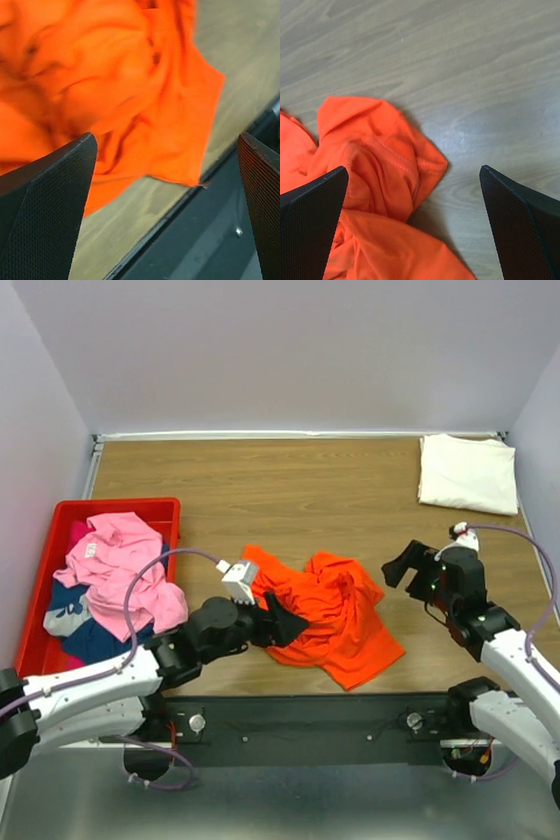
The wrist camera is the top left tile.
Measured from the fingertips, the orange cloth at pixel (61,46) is 9.2 cm away.
